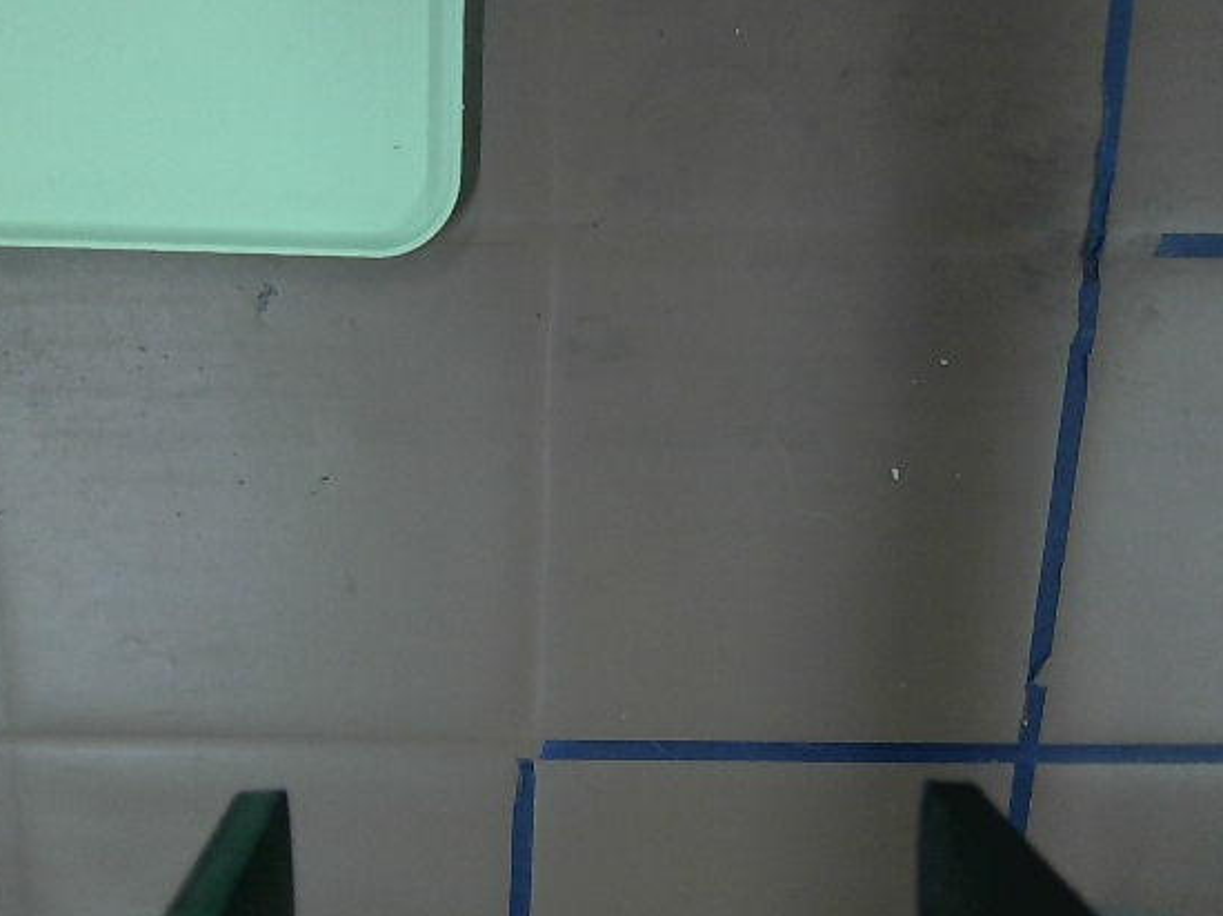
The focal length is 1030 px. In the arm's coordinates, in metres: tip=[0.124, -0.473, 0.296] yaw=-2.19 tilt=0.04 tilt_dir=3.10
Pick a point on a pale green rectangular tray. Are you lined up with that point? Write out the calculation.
Pale green rectangular tray: pixel (121, 76)
Where the gripper would land: (541, 482)
Offset right in the picture ≈ -0.165 m
Offset up in the picture ≈ 0.172 m
Picture right, in the arm's axes = (cos(yaw), sin(yaw)) = (cos(-2.19), sin(-2.19)) = (-0.580, -0.814)
Picture up, in the arm's axes = (-sin(yaw), cos(yaw)) = (0.814, -0.580)
Move = offset right × picture right + offset up × picture up = -0.165 × (-0.580, -0.814) + 0.172 × (0.814, -0.580) = (0.236, 0.035) m
Target = tip + move = (0.124, -0.473) + (0.236, 0.035) = (0.360, -0.438) m
Distance to move = √(0.236² + 0.035²) = 0.239 m
Lined up (within 0.02 m)? 0.239 ≥ 0.02, so no
